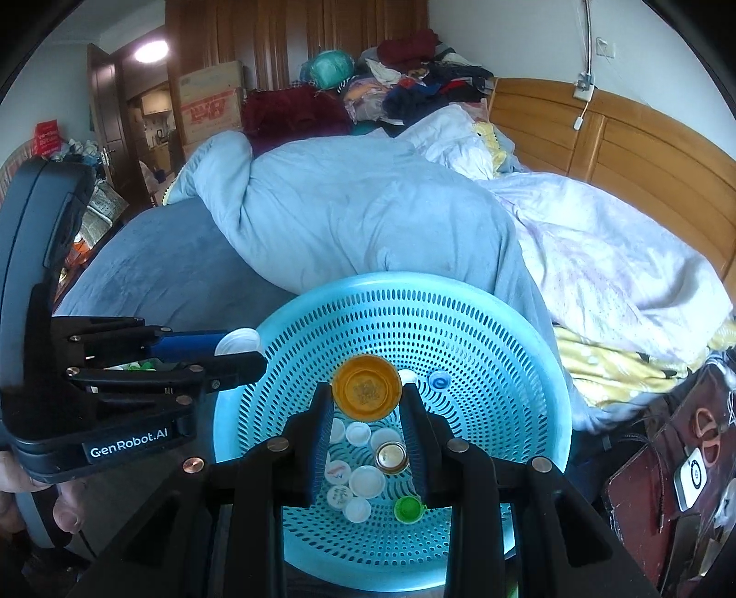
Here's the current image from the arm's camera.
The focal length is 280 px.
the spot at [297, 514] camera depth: 22.4 cm
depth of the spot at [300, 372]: 36.2 cm
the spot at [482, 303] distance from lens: 33.1 cm
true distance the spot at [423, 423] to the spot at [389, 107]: 159.5 cm
